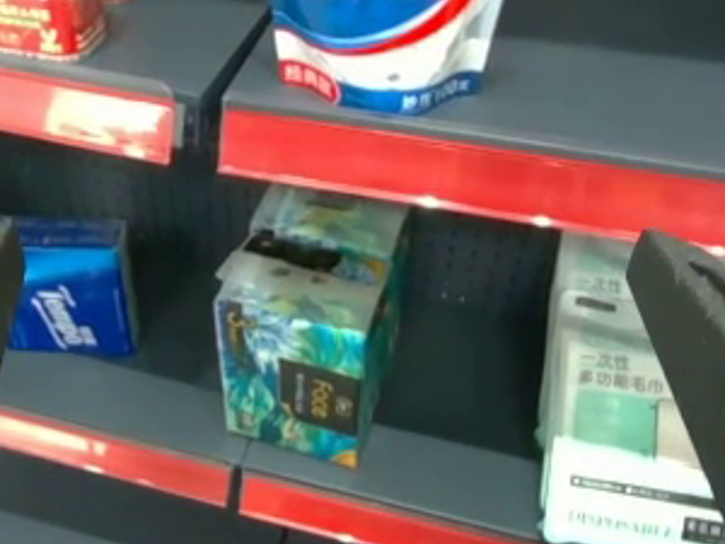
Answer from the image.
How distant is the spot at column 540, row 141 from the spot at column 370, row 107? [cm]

9.7

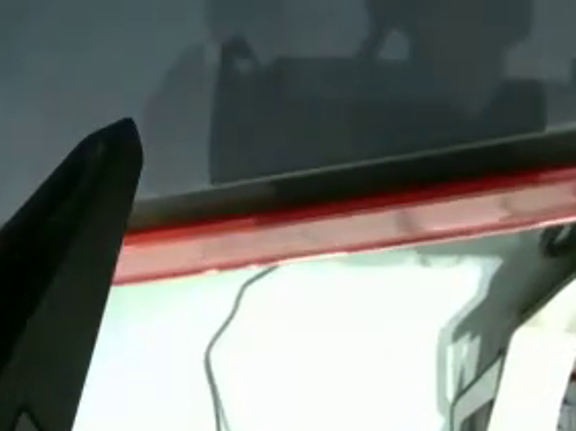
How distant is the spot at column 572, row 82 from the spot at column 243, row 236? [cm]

9.7

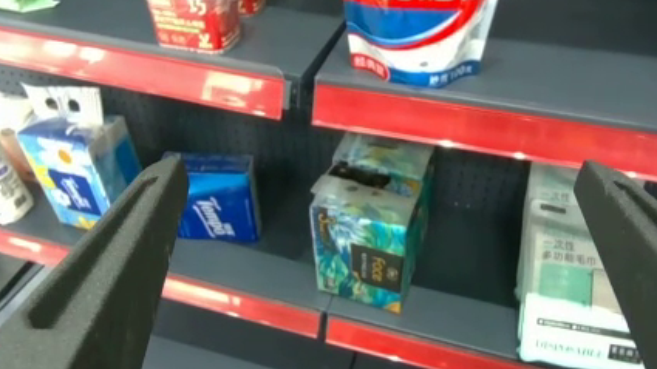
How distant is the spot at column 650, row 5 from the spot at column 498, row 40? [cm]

21.7

